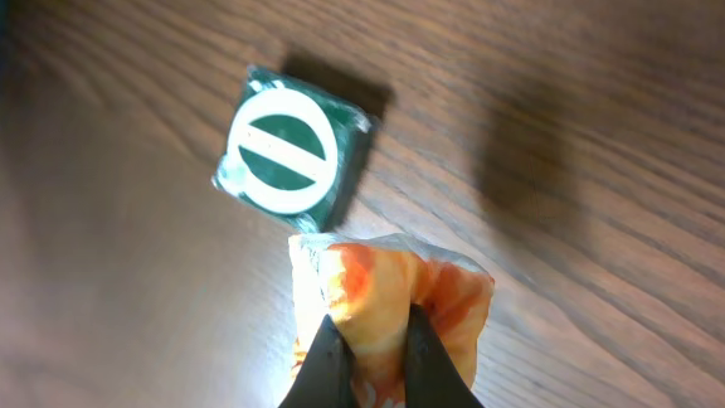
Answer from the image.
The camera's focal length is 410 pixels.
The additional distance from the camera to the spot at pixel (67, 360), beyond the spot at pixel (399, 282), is 21 cm.
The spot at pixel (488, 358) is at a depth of 19 cm.
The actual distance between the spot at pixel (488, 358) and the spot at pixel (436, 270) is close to 12 cm.
